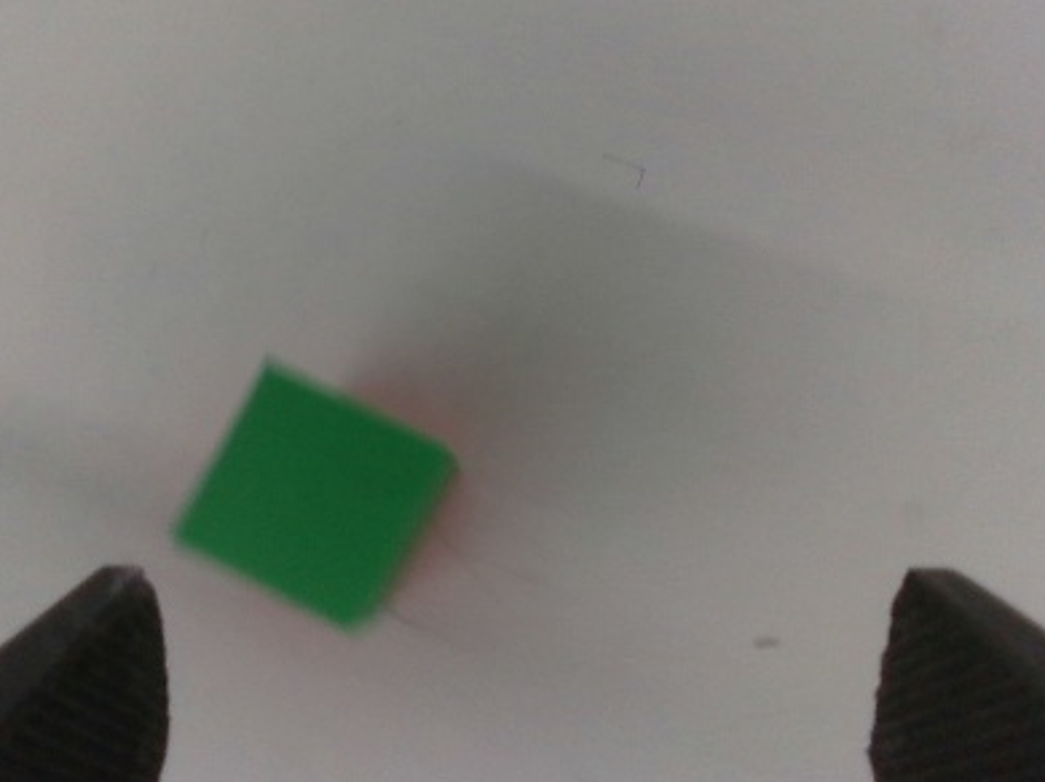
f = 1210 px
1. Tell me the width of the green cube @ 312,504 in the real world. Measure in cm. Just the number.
5.0
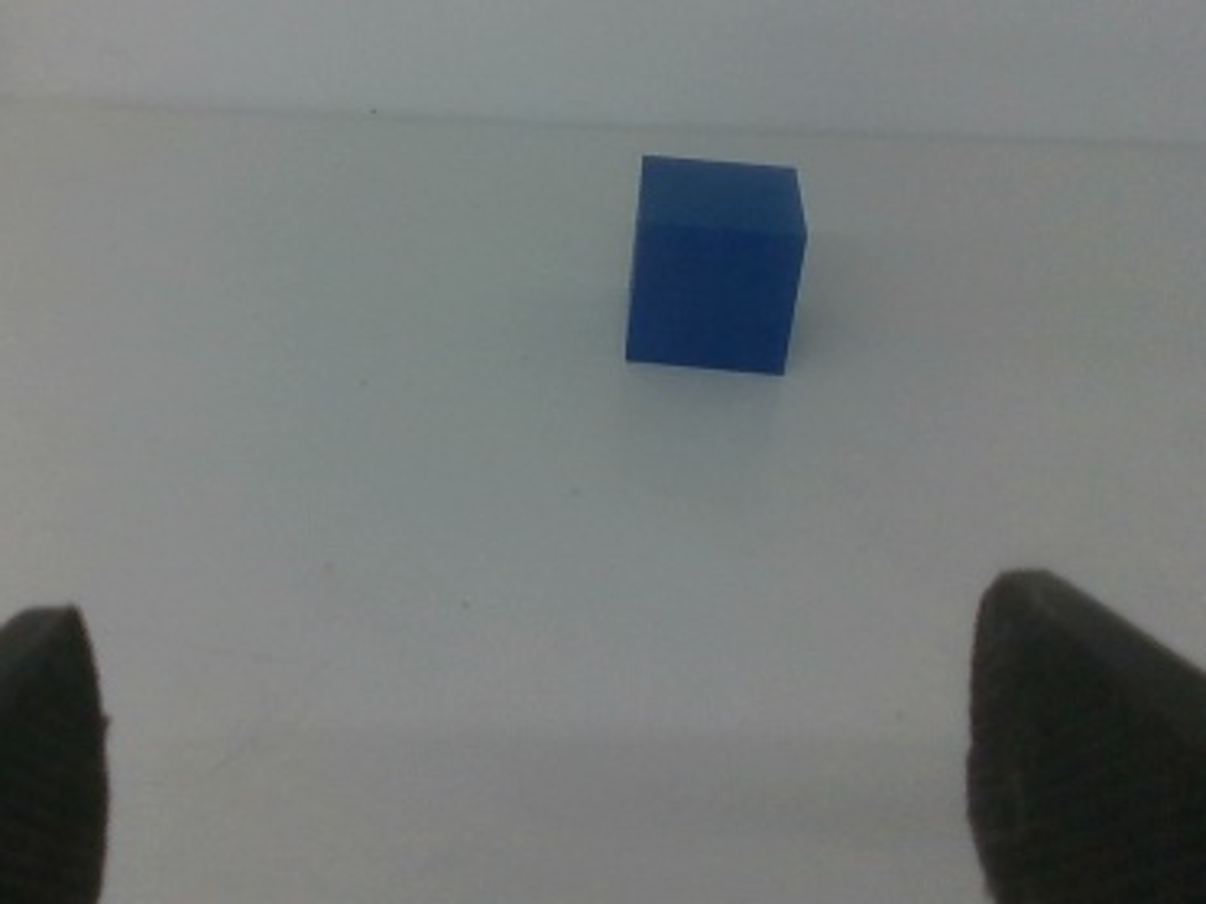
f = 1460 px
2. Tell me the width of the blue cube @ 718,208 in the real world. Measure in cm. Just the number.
5.0
